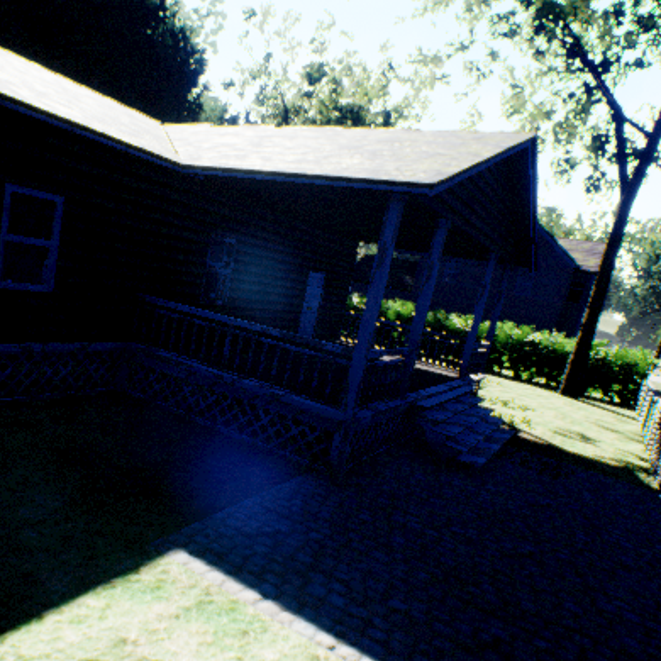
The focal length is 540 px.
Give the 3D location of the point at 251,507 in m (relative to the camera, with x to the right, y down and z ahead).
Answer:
(-1.04, 2.30, 6.79)

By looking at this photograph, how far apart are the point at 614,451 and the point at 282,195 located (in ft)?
37.3

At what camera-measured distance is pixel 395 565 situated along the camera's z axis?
6.24 meters

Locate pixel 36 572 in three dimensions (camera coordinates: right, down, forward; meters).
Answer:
(-2.65, 2.17, 4.41)

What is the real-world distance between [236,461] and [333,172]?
15.2ft

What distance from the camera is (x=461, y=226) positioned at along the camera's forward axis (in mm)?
11348

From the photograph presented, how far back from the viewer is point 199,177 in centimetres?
968

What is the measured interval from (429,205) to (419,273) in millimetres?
34395

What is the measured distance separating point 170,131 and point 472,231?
8.38m

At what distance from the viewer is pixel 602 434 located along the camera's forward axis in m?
17.9

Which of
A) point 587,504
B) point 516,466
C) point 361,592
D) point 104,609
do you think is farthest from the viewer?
point 516,466

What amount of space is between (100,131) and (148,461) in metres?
4.77

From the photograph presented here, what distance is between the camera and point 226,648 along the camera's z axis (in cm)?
414

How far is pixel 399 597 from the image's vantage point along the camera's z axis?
558 cm

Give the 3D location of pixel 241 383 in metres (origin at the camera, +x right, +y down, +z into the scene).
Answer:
(-1.57, 0.93, 9.17)

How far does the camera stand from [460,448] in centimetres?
1077

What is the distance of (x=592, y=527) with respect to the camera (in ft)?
29.9

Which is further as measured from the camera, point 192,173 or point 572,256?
point 572,256

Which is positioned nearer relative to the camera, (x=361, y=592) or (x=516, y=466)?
(x=361, y=592)

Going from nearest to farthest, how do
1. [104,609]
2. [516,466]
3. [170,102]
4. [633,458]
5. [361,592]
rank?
[104,609] → [361,592] → [516,466] → [633,458] → [170,102]

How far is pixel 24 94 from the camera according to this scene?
7026 mm

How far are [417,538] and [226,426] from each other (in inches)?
170
